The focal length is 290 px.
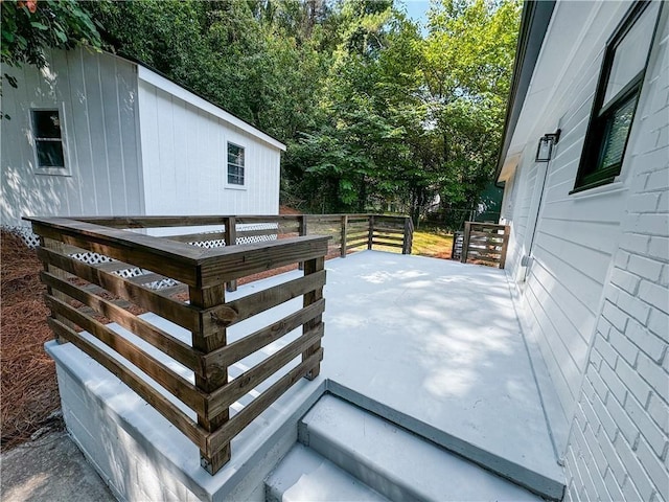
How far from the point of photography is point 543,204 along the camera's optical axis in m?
3.48

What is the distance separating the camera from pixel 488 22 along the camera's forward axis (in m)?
13.0

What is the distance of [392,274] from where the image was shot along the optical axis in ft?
16.0

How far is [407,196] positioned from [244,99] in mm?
9136

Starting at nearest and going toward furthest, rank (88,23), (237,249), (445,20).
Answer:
(237,249)
(88,23)
(445,20)

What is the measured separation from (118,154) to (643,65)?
5953 millimetres

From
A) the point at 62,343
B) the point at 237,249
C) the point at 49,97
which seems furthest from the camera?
the point at 49,97

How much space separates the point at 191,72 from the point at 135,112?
24.5ft

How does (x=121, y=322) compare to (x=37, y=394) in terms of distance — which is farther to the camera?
(x=37, y=394)

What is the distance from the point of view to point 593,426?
118cm

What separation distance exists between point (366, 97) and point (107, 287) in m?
14.5

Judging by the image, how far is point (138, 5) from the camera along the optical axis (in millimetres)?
7883

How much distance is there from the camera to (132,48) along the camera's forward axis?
8.13 m

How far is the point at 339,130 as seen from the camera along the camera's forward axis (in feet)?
45.6

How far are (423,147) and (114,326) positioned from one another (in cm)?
1484

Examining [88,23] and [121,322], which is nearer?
[121,322]

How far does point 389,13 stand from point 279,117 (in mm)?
8878

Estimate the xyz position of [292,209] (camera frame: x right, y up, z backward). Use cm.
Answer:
(-201, 196, -1371)

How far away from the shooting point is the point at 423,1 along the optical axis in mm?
14734

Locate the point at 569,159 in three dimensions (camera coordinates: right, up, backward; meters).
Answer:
(2.21, 0.86, -2.72)

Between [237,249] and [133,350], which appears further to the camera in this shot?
[133,350]

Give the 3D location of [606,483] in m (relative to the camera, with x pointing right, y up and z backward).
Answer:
(0.94, -0.80, -0.99)

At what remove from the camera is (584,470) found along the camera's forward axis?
1152mm
